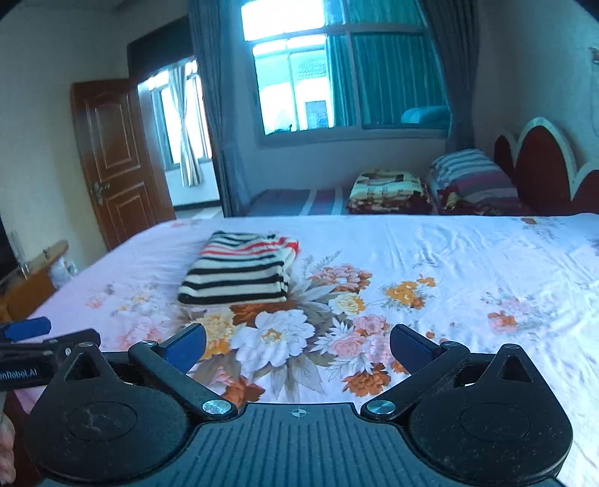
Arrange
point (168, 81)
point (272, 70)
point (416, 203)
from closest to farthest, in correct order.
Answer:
point (416, 203) → point (272, 70) → point (168, 81)

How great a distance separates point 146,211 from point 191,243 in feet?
6.31

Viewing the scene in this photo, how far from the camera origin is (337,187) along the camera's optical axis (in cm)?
215.9

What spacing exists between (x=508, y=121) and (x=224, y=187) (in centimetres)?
235.8

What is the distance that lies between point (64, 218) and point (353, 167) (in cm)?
231.5

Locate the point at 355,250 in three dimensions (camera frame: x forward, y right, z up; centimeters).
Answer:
(65.3, 13.0, 2.2)

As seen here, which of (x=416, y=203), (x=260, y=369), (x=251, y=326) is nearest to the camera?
(x=260, y=369)

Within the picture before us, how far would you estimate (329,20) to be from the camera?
5.314 ft

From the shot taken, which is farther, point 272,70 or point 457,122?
point 272,70

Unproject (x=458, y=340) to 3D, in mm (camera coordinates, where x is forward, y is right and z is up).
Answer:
(363, 241, -123)

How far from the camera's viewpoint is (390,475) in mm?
38

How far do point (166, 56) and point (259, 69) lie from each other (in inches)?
35.12

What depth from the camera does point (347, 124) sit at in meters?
2.05

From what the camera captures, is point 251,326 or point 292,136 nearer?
point 251,326

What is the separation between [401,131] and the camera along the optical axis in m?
1.92

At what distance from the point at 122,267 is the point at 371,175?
168.2cm

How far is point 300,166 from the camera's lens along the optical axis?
2.15 meters

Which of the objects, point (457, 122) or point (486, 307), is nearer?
point (486, 307)

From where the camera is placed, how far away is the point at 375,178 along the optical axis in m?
1.81

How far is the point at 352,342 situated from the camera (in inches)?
15.63

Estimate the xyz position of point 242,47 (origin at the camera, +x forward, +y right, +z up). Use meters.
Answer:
(1.748, -0.467, 1.718)

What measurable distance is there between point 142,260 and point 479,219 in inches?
40.74

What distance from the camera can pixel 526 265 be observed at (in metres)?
0.49
